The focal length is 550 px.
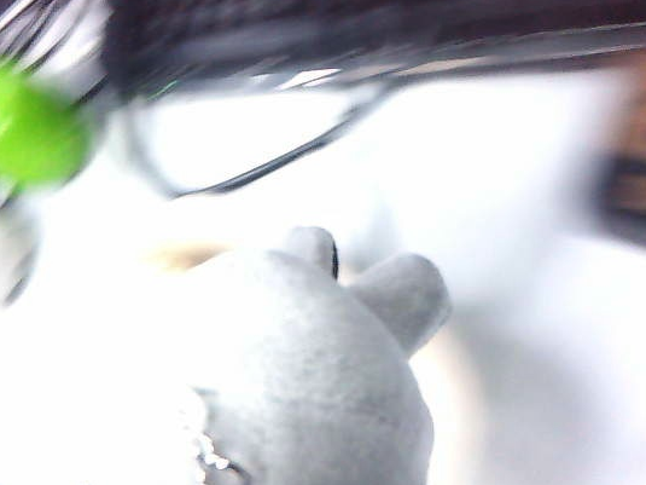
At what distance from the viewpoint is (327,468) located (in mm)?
69

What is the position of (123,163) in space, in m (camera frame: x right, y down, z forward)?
(-0.132, -0.052, 0.363)

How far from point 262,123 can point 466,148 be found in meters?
0.120

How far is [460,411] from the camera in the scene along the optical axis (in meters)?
0.236

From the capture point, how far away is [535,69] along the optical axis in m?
0.259

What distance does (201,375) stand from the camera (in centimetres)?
7.1

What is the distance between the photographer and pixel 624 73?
240 millimetres

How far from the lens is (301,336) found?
0.247 feet

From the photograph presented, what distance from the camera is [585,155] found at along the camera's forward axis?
0.240 metres

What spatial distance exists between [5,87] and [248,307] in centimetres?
31.5

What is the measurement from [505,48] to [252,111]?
14.7cm

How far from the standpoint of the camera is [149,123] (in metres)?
0.361

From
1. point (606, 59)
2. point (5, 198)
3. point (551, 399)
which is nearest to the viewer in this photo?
point (551, 399)

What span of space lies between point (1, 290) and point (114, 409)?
336mm

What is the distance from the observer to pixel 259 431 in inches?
2.68

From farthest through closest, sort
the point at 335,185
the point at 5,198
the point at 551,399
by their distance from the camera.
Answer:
the point at 5,198, the point at 335,185, the point at 551,399

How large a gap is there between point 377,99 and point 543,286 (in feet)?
0.417

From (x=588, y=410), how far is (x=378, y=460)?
176mm

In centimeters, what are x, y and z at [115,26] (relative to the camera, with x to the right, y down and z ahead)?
(-12.9, -13.4, 34.0)

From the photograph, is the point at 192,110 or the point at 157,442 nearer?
the point at 157,442

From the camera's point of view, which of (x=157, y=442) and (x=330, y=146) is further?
(x=330, y=146)

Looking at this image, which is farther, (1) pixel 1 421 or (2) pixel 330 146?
(1) pixel 1 421

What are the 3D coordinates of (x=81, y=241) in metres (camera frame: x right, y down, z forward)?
(-0.160, -0.001, 0.362)
